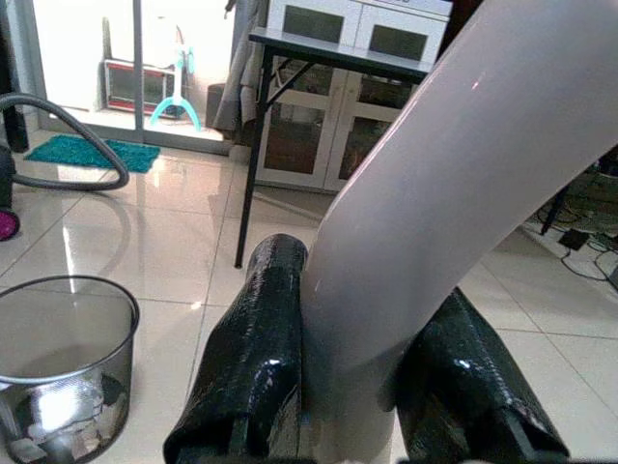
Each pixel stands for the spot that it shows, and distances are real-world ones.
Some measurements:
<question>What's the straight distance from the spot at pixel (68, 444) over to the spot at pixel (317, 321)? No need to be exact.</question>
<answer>About 0.78 meters</answer>
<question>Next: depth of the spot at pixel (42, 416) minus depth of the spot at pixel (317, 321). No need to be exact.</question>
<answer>About 0.54 meters</answer>
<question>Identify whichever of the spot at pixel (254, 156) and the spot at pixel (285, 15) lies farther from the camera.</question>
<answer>The spot at pixel (285, 15)</answer>
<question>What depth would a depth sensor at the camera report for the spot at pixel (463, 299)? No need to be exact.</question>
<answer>About 0.07 meters</answer>
